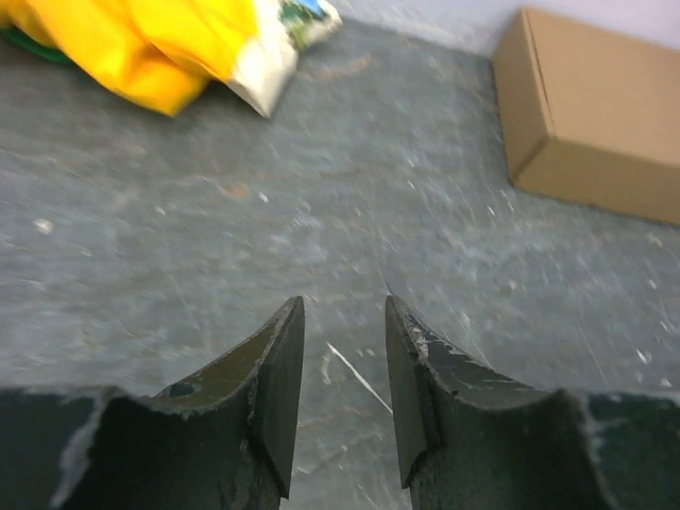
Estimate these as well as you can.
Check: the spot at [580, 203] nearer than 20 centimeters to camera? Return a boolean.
False
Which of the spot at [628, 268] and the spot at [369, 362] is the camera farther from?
The spot at [628, 268], it's more distant.
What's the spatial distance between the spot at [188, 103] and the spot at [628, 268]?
Roughly 39.9 centimeters in a straight line.
